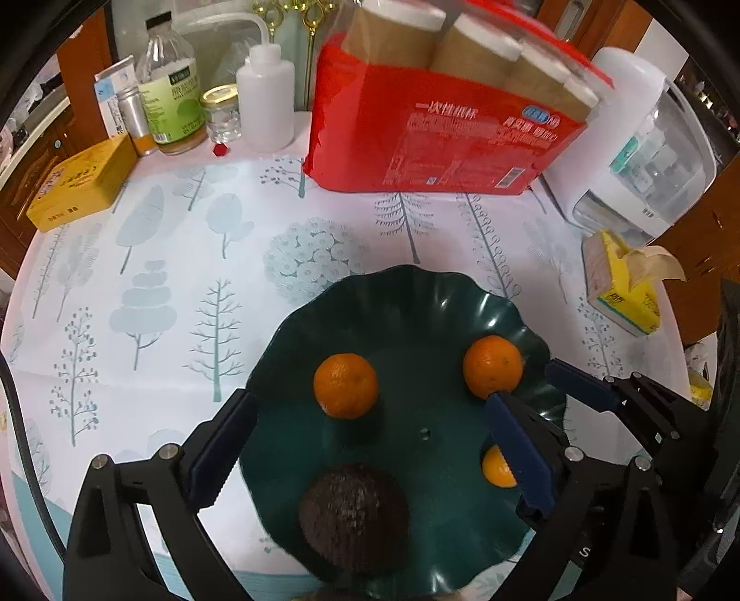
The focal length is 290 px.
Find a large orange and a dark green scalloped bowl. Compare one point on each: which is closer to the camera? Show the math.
Large orange: at (345, 383), depth: about 15.6 cm
Dark green scalloped bowl: at (412, 320), depth: about 21.0 cm
Depths: 15.6 < 21.0
Closer: large orange
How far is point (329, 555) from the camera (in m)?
0.106
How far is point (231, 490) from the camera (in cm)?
15.0
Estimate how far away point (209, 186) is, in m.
0.244
